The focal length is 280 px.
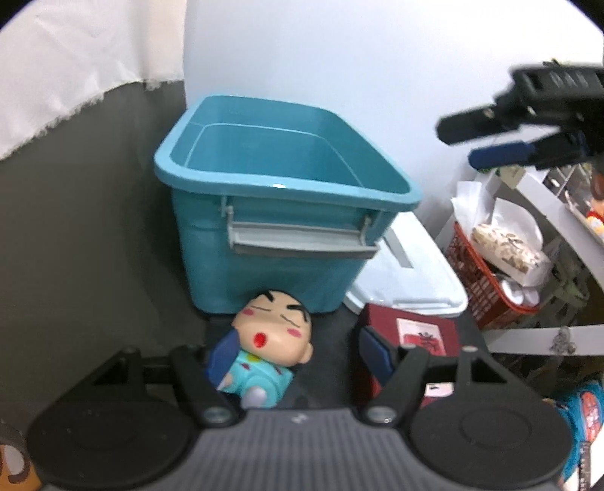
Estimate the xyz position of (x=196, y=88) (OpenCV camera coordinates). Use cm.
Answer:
(-16.8, -28.9, 36.4)

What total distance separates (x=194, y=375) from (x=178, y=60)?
0.870 feet

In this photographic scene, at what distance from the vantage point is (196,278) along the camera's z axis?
22.0 cm

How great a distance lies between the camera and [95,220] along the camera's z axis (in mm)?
127

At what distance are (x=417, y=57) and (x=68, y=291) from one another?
53.3cm

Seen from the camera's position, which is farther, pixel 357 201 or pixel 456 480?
pixel 357 201

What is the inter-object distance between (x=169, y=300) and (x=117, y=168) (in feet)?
0.431

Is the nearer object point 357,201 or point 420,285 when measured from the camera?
point 357,201

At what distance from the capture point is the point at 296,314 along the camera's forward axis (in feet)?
0.682

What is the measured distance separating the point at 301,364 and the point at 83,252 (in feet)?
0.642

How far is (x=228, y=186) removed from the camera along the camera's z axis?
146 mm

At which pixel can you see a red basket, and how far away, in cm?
(487,283), 37.0 cm

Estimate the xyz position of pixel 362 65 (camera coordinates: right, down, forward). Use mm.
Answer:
(102, -323, 356)

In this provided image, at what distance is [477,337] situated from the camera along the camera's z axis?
31.6cm

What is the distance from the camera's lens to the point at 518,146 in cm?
14.5

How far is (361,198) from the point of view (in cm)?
16.8

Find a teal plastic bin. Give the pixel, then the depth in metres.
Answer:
(286, 211), 0.173 metres

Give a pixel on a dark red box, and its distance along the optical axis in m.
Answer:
[411,332], 0.242 m

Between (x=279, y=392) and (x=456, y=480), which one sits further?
(x=279, y=392)

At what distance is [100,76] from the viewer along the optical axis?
108 mm
